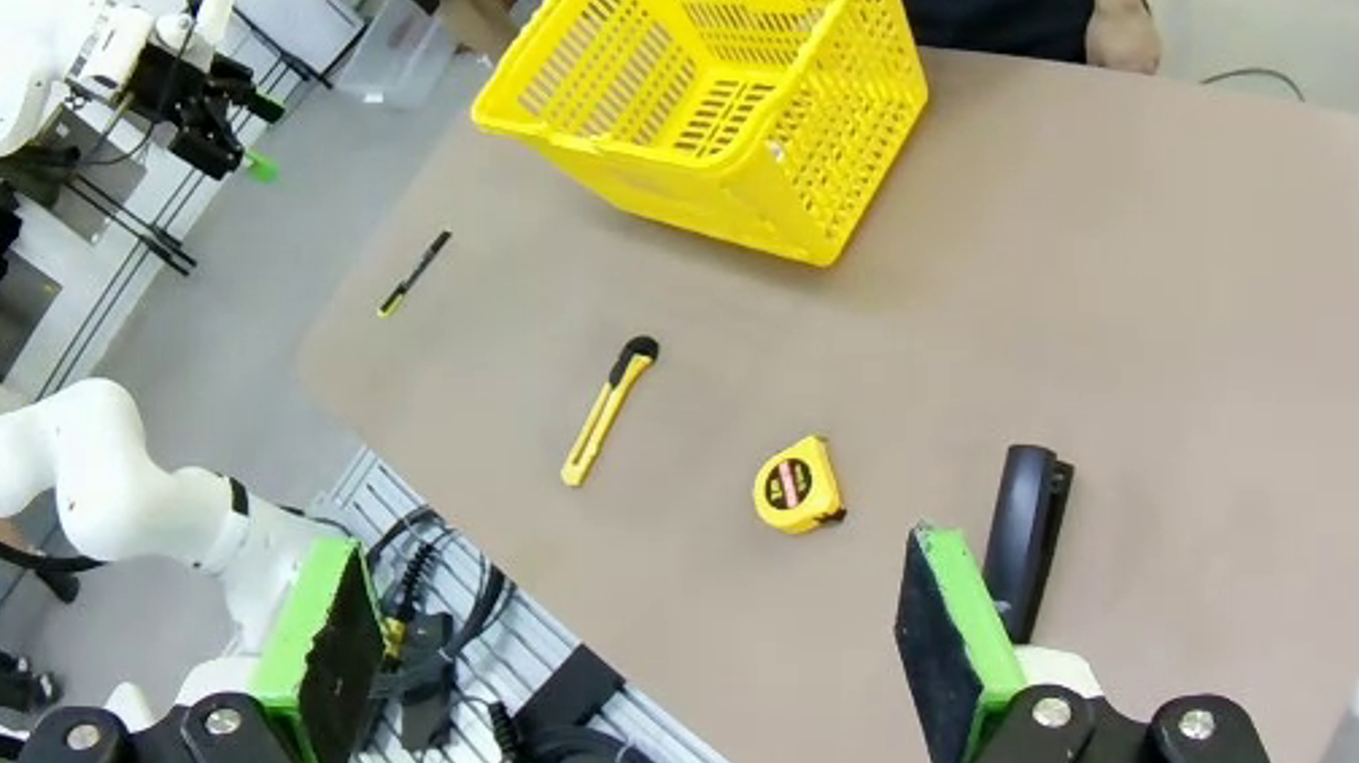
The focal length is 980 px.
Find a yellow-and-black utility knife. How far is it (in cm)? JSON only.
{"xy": [605, 413], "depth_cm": 83.2}
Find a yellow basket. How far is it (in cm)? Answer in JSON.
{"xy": [707, 71], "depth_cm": 100.3}
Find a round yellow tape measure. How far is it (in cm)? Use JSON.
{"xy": [794, 483], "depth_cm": 66.8}
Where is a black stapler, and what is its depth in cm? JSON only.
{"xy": [1023, 524], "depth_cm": 52.3}
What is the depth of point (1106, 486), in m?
0.550
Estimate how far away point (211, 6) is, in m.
0.784
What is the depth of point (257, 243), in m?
3.755
